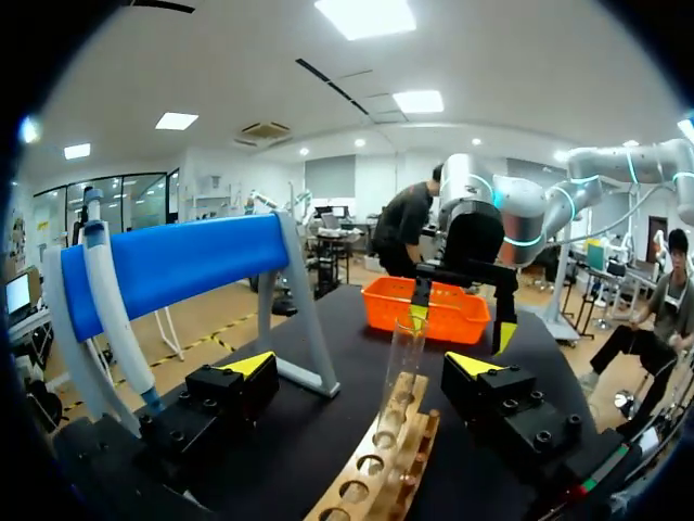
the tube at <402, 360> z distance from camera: 14 cm
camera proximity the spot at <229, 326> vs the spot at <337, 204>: the spot at <229, 326>
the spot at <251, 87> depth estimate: 186 cm
